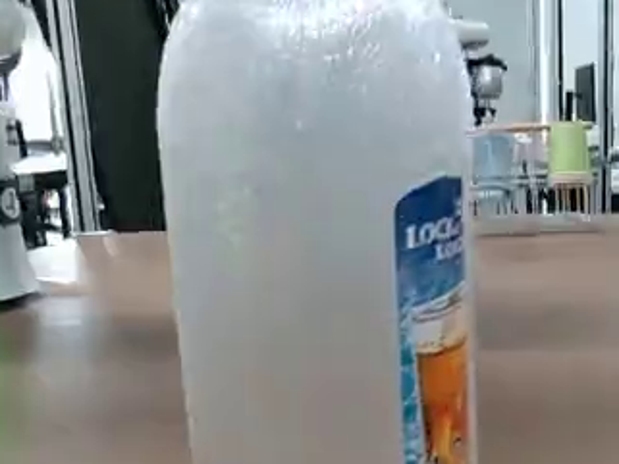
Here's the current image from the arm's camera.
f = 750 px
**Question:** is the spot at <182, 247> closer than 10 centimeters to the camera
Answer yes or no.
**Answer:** no

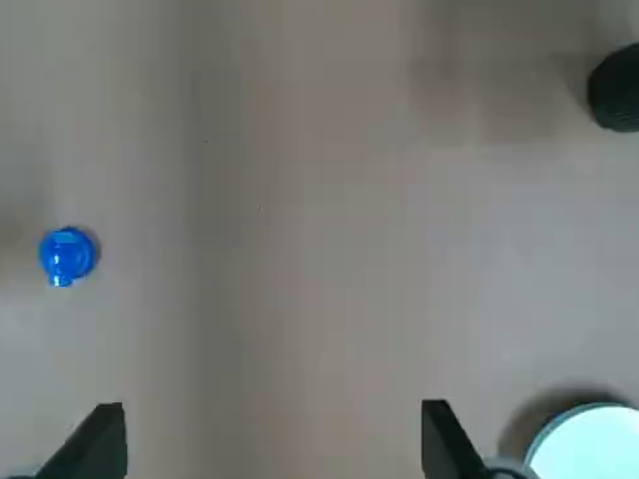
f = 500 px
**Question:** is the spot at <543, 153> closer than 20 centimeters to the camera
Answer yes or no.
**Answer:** no

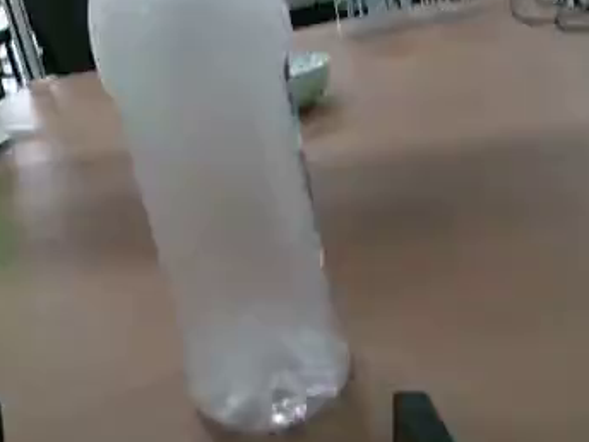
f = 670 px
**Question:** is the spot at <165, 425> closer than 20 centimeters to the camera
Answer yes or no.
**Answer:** no

